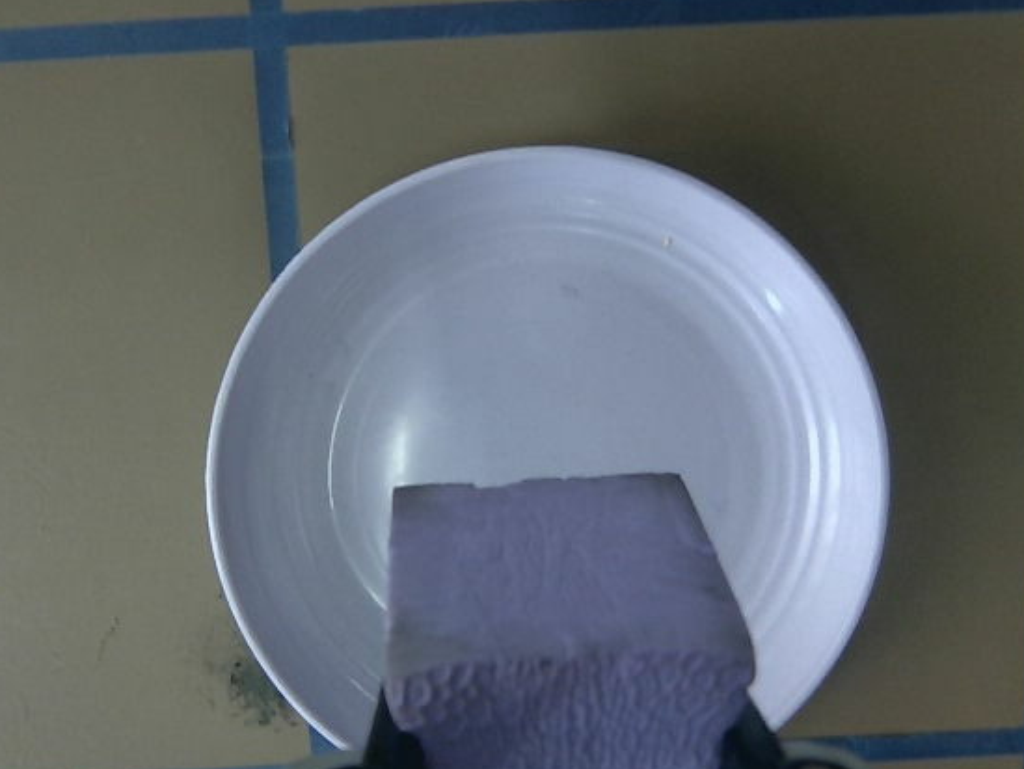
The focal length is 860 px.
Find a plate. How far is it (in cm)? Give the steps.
Pixel: (522, 313)
Edges: (209, 457), (884, 425)
Span in pixels = √((884 - 209)² + (457 - 425)²) = 676 px
Actual span ≈ 19.5 cm
Depth = focal length · actual span / span in pixels = 860 · 19.5 / 676 = 24.8 cm
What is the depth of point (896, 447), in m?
0.275
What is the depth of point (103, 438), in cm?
27.6
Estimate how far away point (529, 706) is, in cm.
12.5
